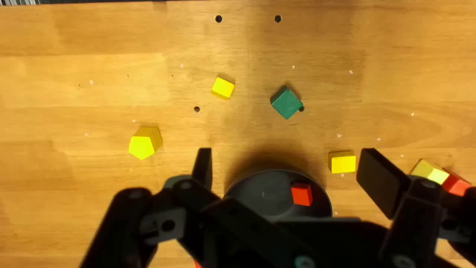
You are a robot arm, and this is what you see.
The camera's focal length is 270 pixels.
(1) If someone meant to list the small yellow block located at (223, 88) and the red block located at (302, 195) from right to left but mistakenly went left to right, which would they name first, the red block located at (302, 195) or the small yellow block located at (223, 88)?
Solution: the small yellow block
(2) If this shot were printed on clear film and looked at from the back, would the teal block located at (286, 102) appear on the left or right of the yellow pentagonal block located at (141, 146)?
Solution: left
(3) Would pulling the oblong yellow block located at (343, 165) toward the small yellow block located at (223, 88) mean dragging it to the right in the image?
Solution: no
(4) Pulling a string tight with the yellow pentagonal block located at (141, 146) as the anchor and the oblong yellow block located at (343, 165) as the far end, which way does it stretch in the image, right or left?
Solution: right
